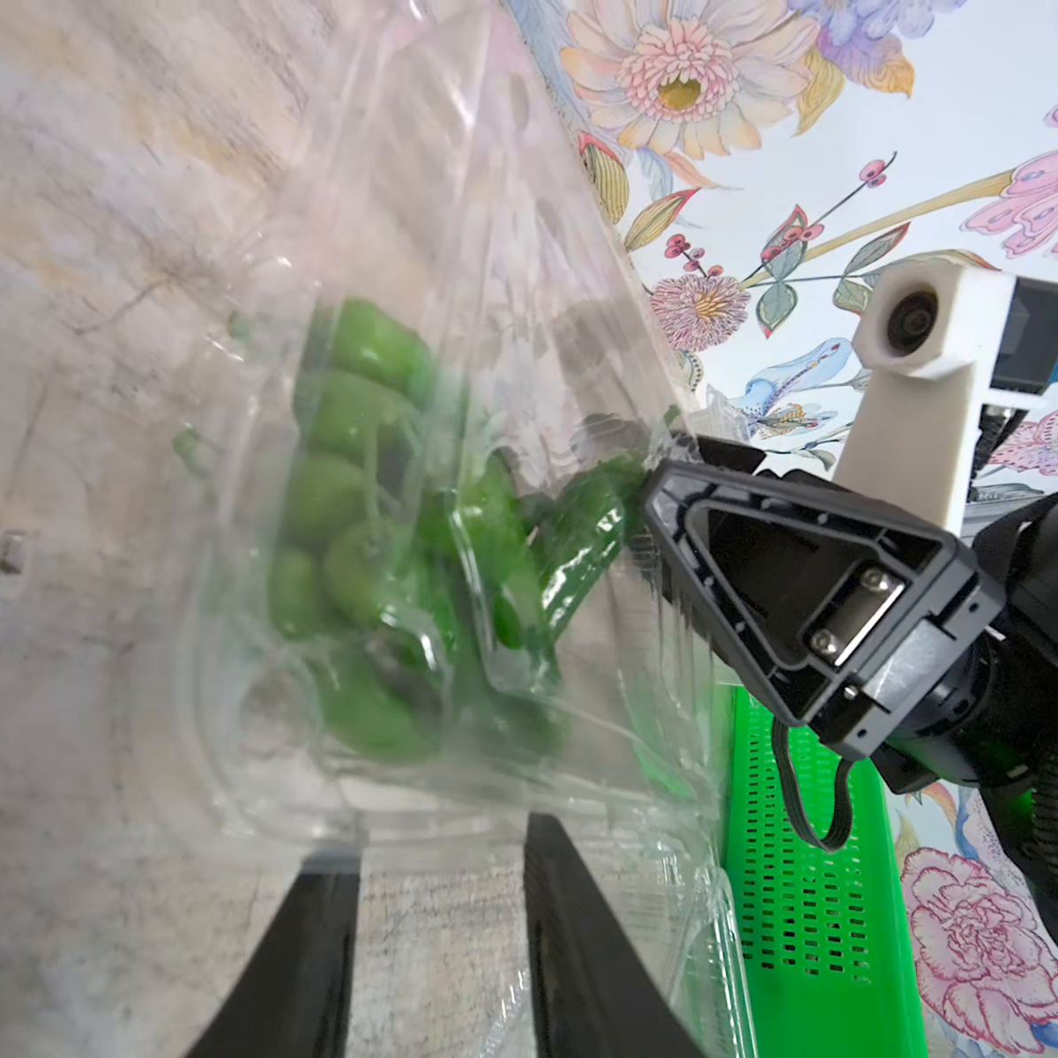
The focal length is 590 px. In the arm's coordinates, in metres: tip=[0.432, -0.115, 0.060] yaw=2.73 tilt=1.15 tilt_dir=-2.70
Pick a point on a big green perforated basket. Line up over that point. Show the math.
Big green perforated basket: pixel (826, 938)
Where the gripper would land: (247, 820)
Error right in the picture ≈ 0.366 m
Error up in the picture ≈ -0.102 m
Picture right, in the arm's axes = (cos(yaw), sin(yaw)) = (cos(2.73), sin(2.73)) = (-0.916, 0.400)
Picture up, in the arm's axes = (-sin(yaw), cos(yaw)) = (-0.400, -0.916)
Move = error right · picture right + error up · picture up = 0.366 · (-0.916, 0.400) + (-0.102) · (-0.400, -0.916) = (-0.294, 0.240) m
Target = tip + move = (0.432, -0.115) + (-0.294, 0.240) = (0.138, 0.125) m
Length of the move = √((-0.294)² + 0.240²) = 0.380 m
Already lined up (within 0.02 m)? 0.380 ≥ 0.02, so no
